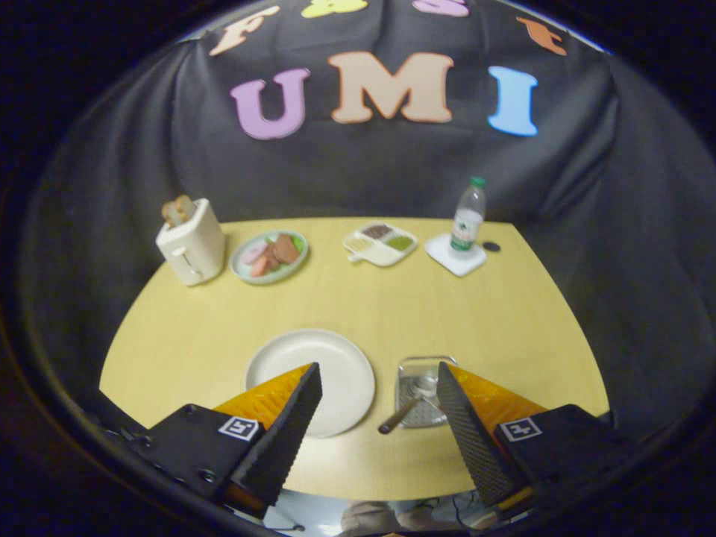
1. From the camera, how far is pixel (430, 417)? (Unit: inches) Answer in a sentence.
It's 10.5 inches away.
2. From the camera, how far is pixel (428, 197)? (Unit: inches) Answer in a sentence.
It's 31.0 inches away.
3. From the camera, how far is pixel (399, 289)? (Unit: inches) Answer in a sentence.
It's 20.1 inches away.
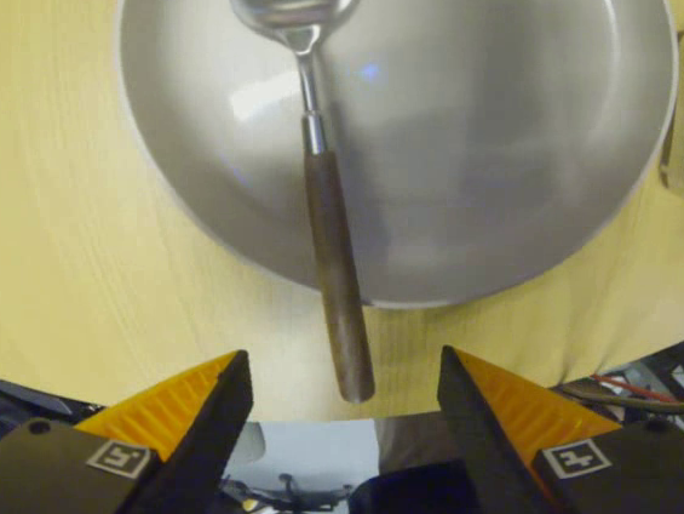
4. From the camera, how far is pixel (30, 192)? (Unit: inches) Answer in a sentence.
It's 5.9 inches away.
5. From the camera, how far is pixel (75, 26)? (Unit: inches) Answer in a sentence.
It's 4.4 inches away.
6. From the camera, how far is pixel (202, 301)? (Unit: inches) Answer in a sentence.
It's 7.3 inches away.
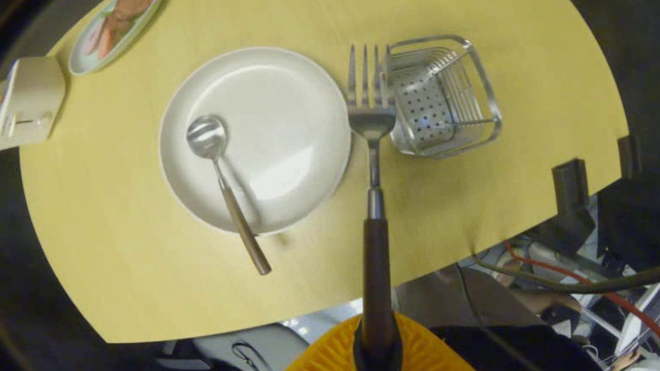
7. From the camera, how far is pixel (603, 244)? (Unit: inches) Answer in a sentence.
It's 38.8 inches away.
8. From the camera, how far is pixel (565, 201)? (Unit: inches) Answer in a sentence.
It's 10.4 inches away.
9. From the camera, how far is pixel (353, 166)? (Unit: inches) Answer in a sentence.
It's 11.5 inches away.
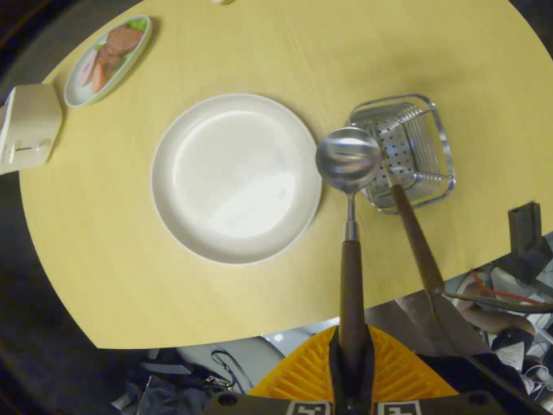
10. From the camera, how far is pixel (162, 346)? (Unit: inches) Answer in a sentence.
It's 16.0 inches away.
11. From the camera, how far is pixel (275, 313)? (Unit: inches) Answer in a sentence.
It's 13.3 inches away.
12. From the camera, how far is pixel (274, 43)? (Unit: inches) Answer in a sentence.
It's 11.2 inches away.
